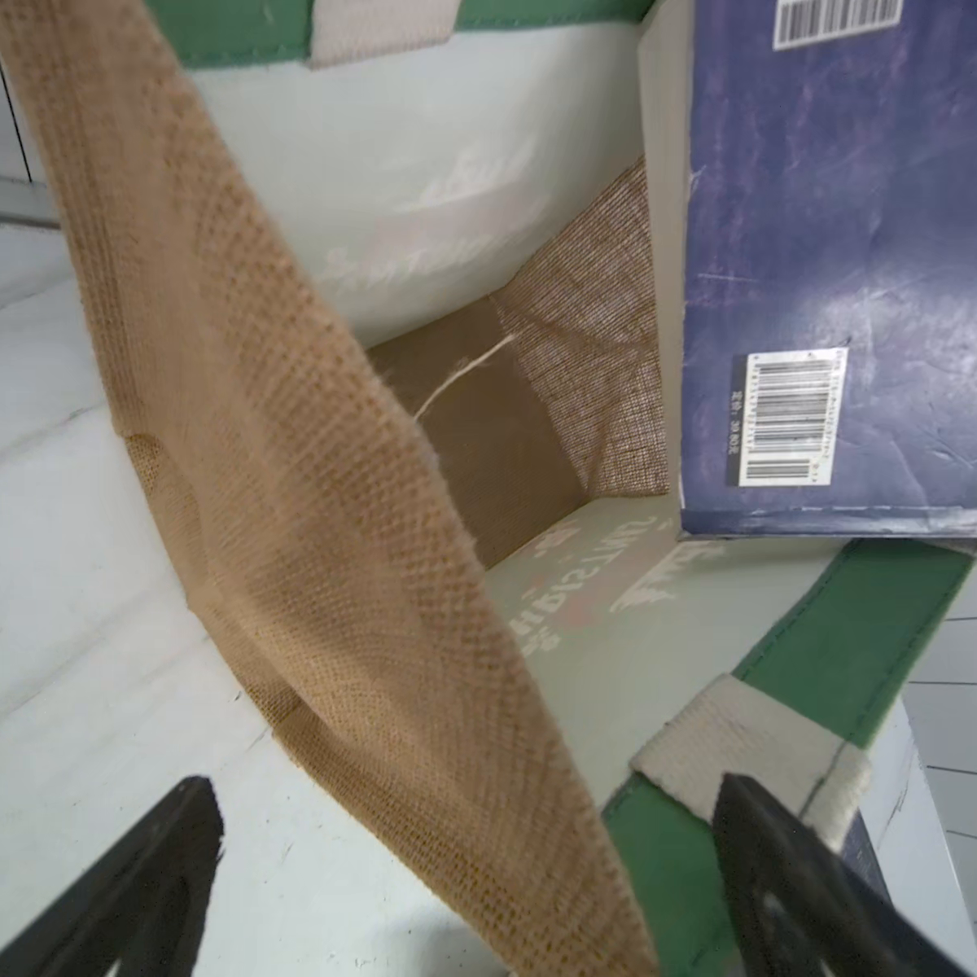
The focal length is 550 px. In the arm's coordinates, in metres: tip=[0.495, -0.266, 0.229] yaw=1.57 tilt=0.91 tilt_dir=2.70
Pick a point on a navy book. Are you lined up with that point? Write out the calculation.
Navy book: pixel (946, 281)
Going straight down, the gripper lands at: (249, 731)
Offset right in the picture ~ 0.100 m
Offset up in the picture ~ 0.100 m
Picture right, in the arm's axes = (cos(yaw), sin(yaw)) = (cos(1.57), sin(1.57)) = (0.001, 1.000)
Picture up, in the arm's axes = (-sin(yaw), cos(yaw)) = (-1.000, 0.001)
Move = offset right * picture right + offset up * picture up = 0.100 * (0.001, 1.000) + 0.100 * (-1.000, 0.001) = (-0.100, 0.100) m
Target = tip + move = (0.495, -0.266) + (-0.100, 0.100) = (0.395, -0.166) m
Distance to move = sqrt((-0.100)**2 + 0.100**2) = 0.141 m
Lined up (within 0.02 m)? 0.141 >= 0.02, so no
